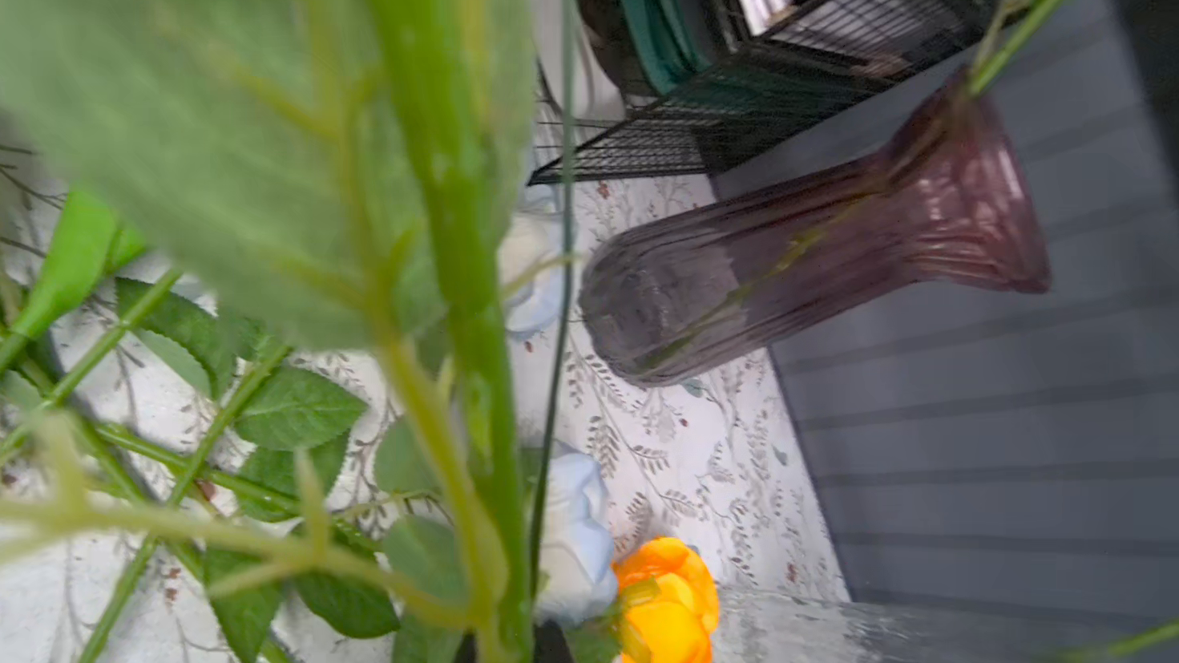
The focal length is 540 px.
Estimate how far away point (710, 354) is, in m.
0.307
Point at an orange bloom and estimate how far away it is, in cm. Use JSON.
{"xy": [668, 610], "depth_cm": 26.9}
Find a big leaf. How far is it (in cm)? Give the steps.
Pixel: (300, 410)
Endpoints: (259, 390), (331, 438)
Size in pixels = √((331 − 259)² + (438 − 390)²) = 87 px
Real size ≈ 3.3 cm
Distance from the camera = focal length × real size ÷ size in pixels = 540 × 3.3 ÷ 87 = 20.5 cm
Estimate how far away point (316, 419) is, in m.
0.217
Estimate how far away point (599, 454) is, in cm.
33.9
